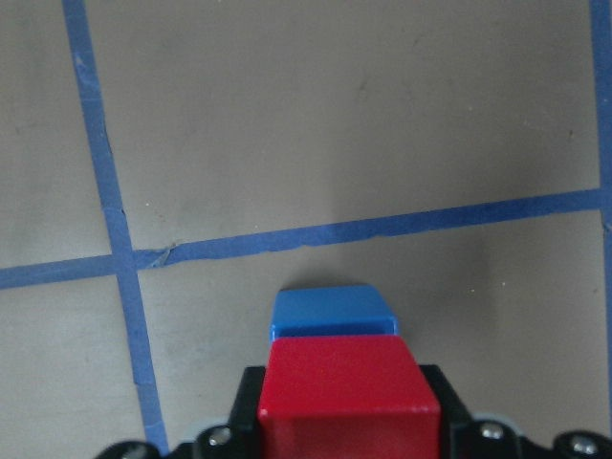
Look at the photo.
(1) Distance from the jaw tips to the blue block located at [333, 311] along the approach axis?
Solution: 0.025 meters
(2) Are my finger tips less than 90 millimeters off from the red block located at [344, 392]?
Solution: yes
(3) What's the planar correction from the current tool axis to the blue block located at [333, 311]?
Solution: left by 0.002 meters, up by 0.023 meters
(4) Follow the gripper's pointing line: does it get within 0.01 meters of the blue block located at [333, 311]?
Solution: no
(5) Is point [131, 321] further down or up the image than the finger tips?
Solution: up
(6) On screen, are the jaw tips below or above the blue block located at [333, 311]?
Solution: below
